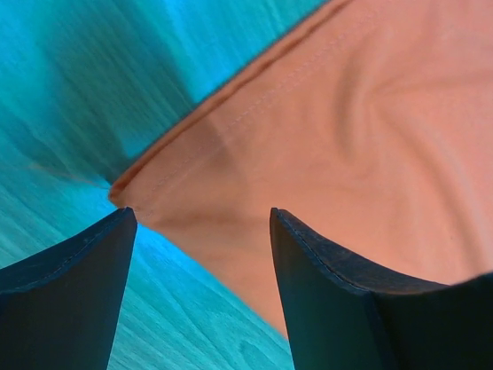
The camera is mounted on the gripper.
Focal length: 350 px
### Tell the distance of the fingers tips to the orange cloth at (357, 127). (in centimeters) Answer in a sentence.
It measures 10.0 centimetres.

